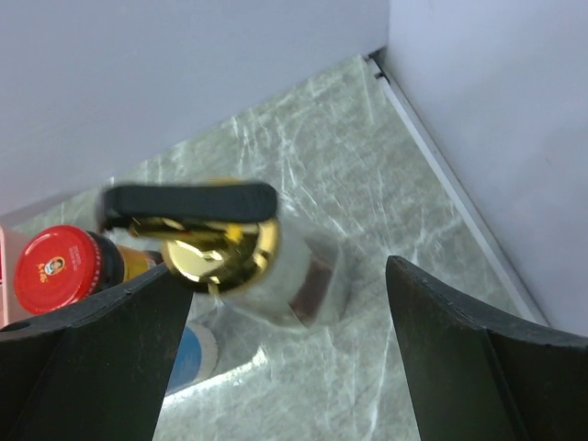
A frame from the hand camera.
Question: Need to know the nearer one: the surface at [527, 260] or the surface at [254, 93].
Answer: The surface at [527, 260]

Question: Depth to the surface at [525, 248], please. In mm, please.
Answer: About 325 mm

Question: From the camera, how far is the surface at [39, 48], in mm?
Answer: About 269 mm

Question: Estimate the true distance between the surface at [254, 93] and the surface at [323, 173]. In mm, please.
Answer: About 121 mm

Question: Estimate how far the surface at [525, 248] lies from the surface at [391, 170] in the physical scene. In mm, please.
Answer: About 142 mm

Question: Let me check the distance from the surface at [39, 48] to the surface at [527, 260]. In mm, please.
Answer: About 443 mm

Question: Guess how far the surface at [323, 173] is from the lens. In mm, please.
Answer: About 383 mm

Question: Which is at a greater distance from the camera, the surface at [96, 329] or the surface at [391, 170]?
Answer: The surface at [391, 170]

